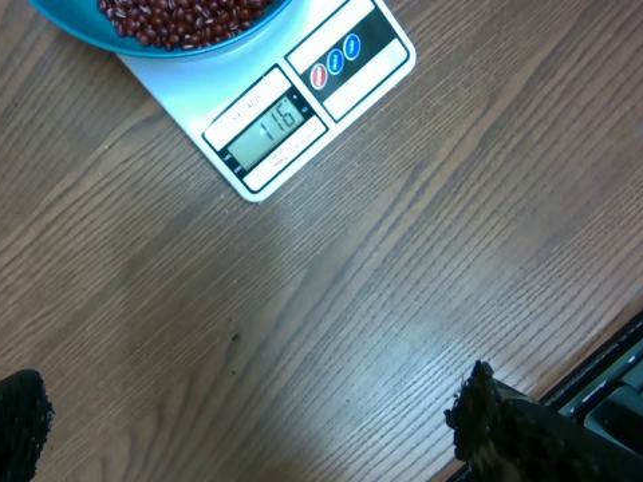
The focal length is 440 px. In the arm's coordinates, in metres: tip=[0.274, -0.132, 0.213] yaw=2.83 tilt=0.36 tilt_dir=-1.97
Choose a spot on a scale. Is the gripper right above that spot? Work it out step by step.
Scale: at (267, 95)
Going straight down, the gripper lands at: (249, 258)
Gap right in the picture ≈ 0.011 m
Gap up in the picture ≈ 0.111 m
Picture right, in the arm's axes = (cos(yaw), sin(yaw)) = (cos(2.83), sin(2.83)) = (-0.952, 0.307)
Picture up, in the arm's axes = (-sin(yaw), cos(yaw)) = (-0.307, -0.952)
Move = gap right × picture right + gap up × picture up = 0.011 × (-0.952, 0.307) + 0.111 × (-0.307, -0.952) = (-0.045, -0.102) m
Goal = tip + move = (0.274, -0.132) + (-0.045, -0.102) = (0.229, -0.234) m
Distance to move = √((-0.045)² + (-0.102)²) = 0.111 m
Lined up (within 0.02 m)? 0.111 ≥ 0.02, so no
